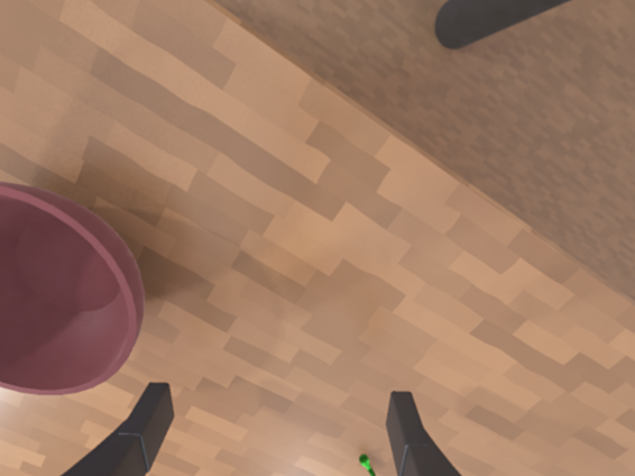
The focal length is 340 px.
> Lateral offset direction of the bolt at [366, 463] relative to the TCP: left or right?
Right, judging by the image.
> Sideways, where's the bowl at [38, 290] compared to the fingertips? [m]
That's 0.113m to the left.
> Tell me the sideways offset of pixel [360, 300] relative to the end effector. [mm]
About 37mm to the right, I think.
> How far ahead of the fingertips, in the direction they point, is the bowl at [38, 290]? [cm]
It's 2.4cm.
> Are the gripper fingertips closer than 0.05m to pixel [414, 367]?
no
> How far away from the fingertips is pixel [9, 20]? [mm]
Close to 178mm.
